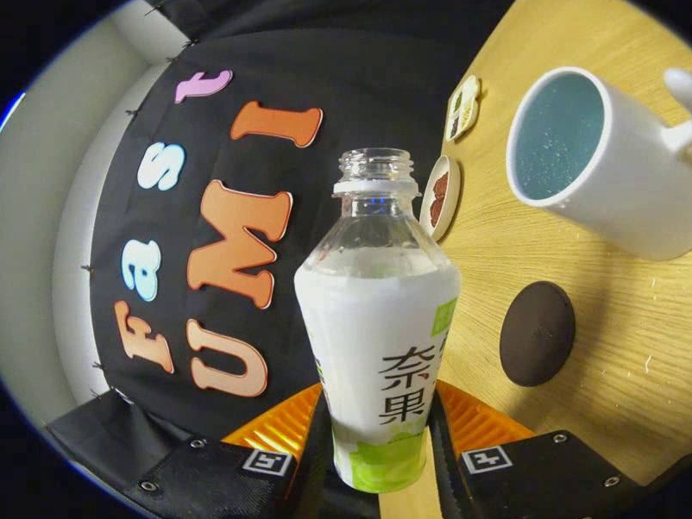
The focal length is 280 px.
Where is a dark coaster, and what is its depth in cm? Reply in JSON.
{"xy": [537, 332], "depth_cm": 22.0}
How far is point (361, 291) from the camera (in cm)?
8.1
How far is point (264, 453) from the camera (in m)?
0.070
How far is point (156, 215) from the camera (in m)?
0.705
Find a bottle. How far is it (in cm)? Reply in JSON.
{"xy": [379, 322], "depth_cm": 8.3}
